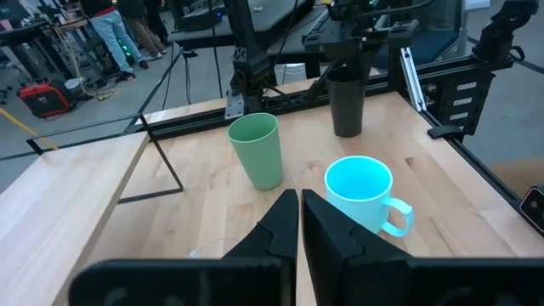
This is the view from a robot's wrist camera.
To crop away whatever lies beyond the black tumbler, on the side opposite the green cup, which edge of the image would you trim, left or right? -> right
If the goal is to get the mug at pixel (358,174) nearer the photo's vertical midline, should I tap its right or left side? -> right
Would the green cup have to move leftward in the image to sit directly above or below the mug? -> no
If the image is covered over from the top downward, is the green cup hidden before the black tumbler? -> no
